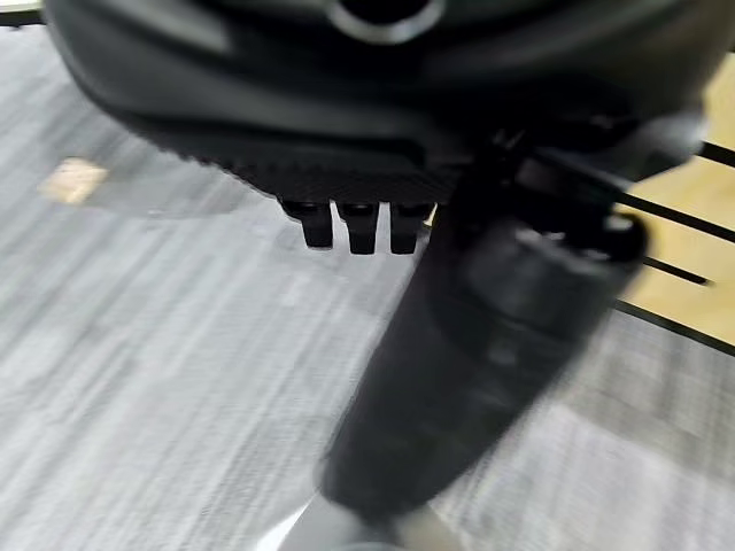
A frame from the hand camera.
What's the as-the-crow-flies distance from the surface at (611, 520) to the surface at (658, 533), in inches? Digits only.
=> 2.7
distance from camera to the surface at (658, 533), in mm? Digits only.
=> 515
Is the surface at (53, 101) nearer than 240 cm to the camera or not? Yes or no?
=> Yes.
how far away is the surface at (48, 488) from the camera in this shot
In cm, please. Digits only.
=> 58.3
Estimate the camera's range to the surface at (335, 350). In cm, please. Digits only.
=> 65.6
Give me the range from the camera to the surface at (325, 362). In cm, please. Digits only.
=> 64.9
